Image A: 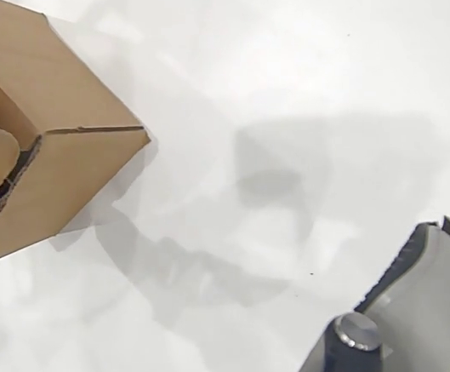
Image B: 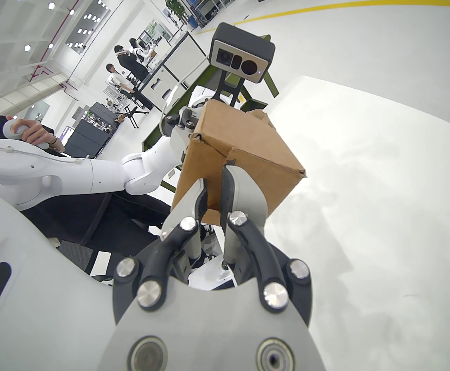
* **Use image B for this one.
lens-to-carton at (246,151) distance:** 0.12 meters.
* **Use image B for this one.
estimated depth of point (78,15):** 3.88 meters.
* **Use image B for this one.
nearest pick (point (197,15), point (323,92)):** Point (323,92).
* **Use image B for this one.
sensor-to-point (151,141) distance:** 0.95 meters.
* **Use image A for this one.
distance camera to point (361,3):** 0.16 meters.
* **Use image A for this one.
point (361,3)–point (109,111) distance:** 0.11 meters.
